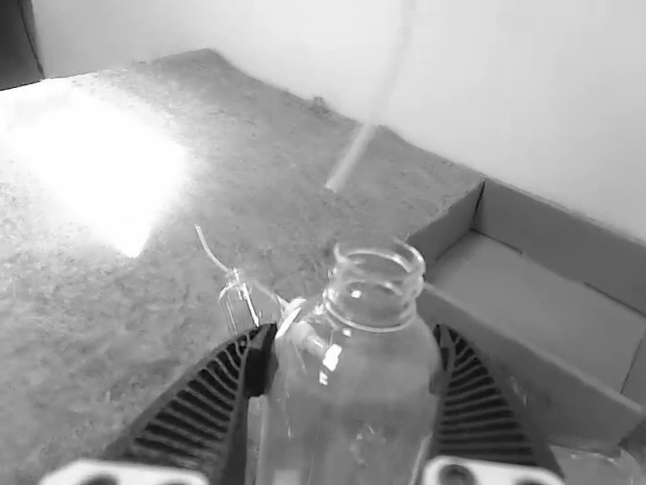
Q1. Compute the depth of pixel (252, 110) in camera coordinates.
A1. 59.5cm.

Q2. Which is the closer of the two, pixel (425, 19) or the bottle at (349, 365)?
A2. The bottle at (349, 365).

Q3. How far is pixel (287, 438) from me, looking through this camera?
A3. 11.7cm.

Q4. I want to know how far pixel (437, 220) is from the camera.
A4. 35.2cm.

